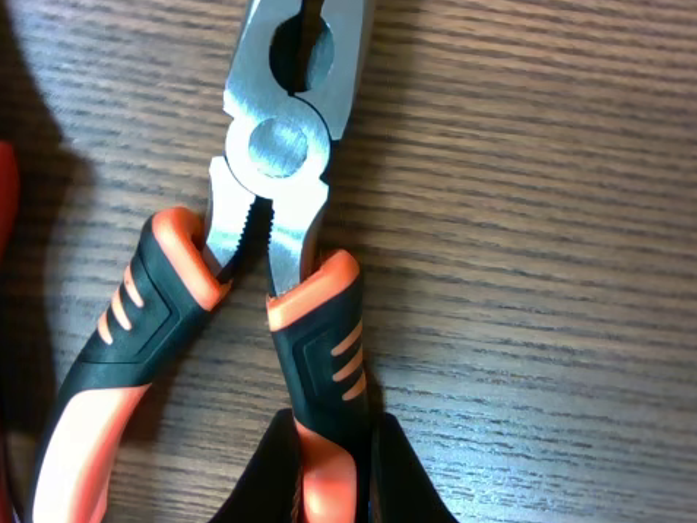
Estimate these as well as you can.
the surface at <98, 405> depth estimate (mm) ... 81
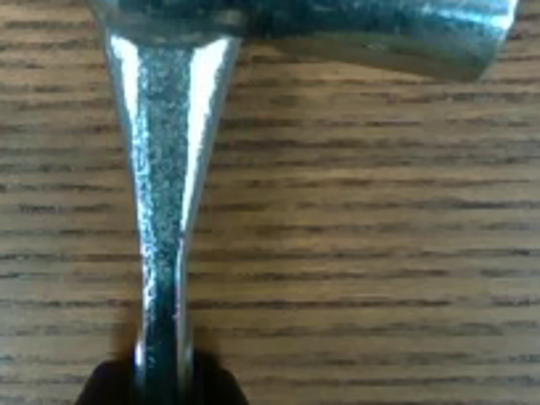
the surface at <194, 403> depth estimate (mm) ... 84
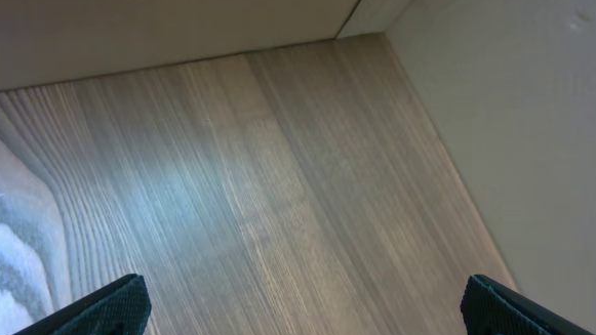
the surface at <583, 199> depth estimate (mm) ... 423
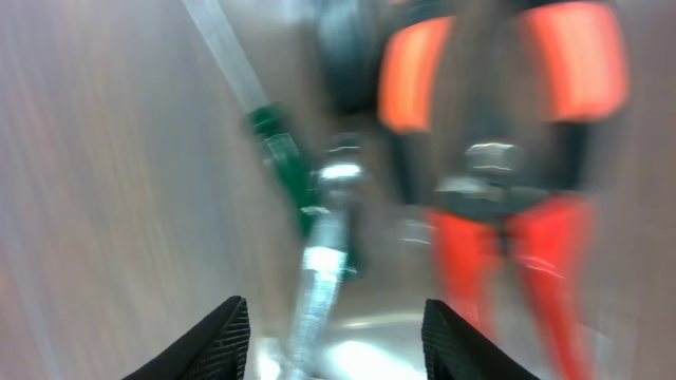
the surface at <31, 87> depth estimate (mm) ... 145
